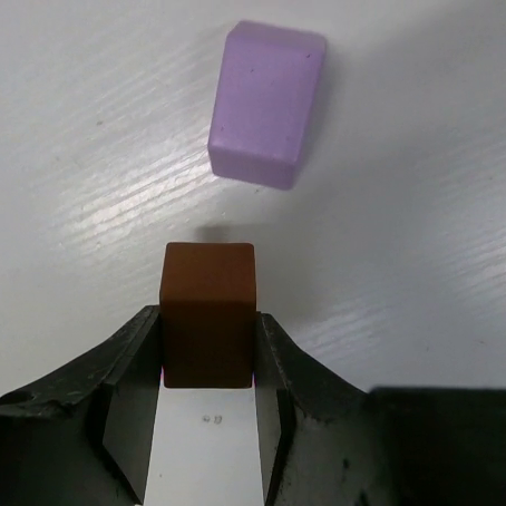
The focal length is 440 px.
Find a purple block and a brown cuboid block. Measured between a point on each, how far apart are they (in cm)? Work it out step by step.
Purple block: pixel (271, 69), depth ≈ 12.8 cm
Brown cuboid block: pixel (208, 290), depth ≈ 13.4 cm
Offset across the image ≈ 6.8 cm
Depth offset = 13.4 - 12.8 = 0.6 cm
Total distance = √(offset across the image² + depth offset²) = √(6.8² + 0.6²) = 6.8 cm
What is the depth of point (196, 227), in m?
0.170
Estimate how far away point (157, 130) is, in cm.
16.1
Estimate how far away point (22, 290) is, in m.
0.187
